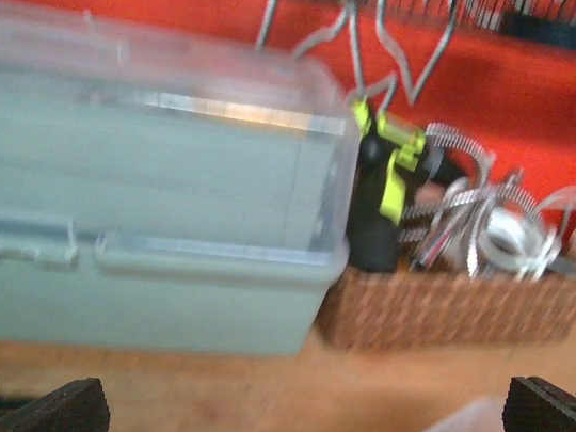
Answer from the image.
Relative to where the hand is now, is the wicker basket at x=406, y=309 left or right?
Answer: Right.
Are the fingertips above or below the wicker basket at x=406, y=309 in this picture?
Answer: Below.
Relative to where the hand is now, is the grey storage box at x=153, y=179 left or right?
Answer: Left.
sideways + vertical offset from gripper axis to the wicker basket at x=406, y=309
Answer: 8.8 cm to the right and 13.0 cm down.
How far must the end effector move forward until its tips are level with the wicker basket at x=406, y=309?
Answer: 23.3 cm.
